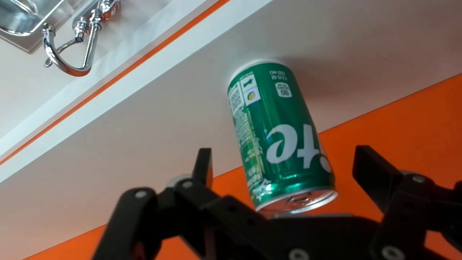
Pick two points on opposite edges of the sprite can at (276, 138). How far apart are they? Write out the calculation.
Real size: about 5.2 cm
Edge pixels: (239, 147), (316, 129)
Size in the image = sqrt((316 - 239)^2 + (147 - 129)^2) = 79 px
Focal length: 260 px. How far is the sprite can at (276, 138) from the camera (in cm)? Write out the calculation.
Depth = focal length * real size / size in the image = 260 * 5.2 / 79 = 17.1 cm
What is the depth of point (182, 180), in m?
0.117
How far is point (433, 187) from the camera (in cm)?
11.4
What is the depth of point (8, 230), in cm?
42.5
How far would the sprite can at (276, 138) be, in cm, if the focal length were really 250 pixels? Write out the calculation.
Depth = focal length * real size / size in the image = 250 * 5.2 / 79 = 16.5 cm
